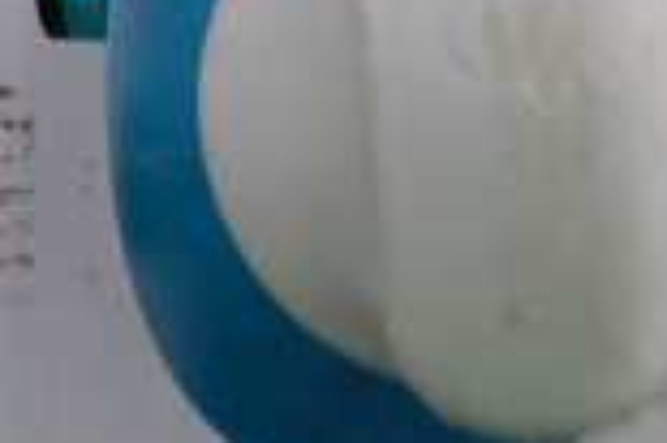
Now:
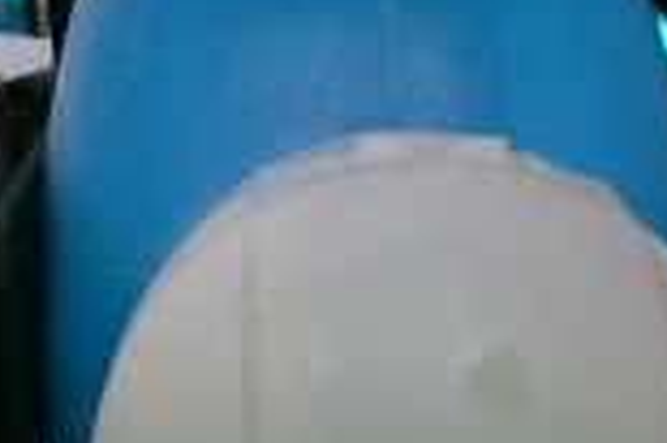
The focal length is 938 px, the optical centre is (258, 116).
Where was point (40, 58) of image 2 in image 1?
[31, 65]
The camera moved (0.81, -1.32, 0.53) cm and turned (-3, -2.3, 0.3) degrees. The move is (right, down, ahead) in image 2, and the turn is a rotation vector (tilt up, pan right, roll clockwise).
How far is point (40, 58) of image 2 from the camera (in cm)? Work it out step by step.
Same point in image 1: (31, 65)
Lens distortion: small
With the camera's turn undone = (31, 65) rotated by (3, 2.3, -0.3) degrees = (69, 17)
Disparity in y = 17 - 58 = -41 px
Pixels from centre = 17 - 116 = -99 px
Depth = (focal length × move down - pixels from centre × move ahead) / disparity = (938 × (-1.32) - (-99) × 0.53) / (-41) = (-1238.16 - (-52.47)) / (-41) = -1185.69 / (-41) = 28.9 cm
